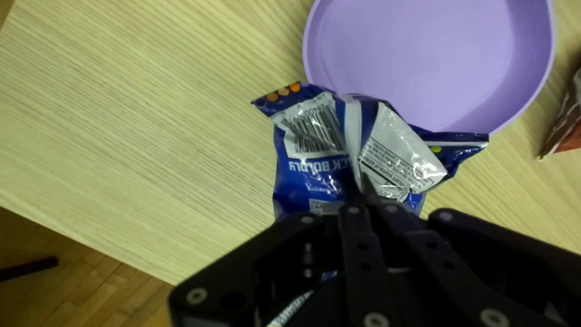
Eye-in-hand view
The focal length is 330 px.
Find the pale wood-grain table and give the pixel.
=> (136, 136)
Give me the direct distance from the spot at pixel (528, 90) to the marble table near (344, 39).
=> The camera can't see the marble table from here.
If I'm looking through this camera, how far away is the crumpled blue snack bag near (313, 170)?
=> ~15.5 cm
i need the depth for the spot at pixel (244, 38)
=> ~26.3 cm
When you look at this photo, can you tell me which of the two, the spot at pixel (97, 288) or the purple plate near (422, 54), is positioned farther away from the camera that took it?
=> the spot at pixel (97, 288)
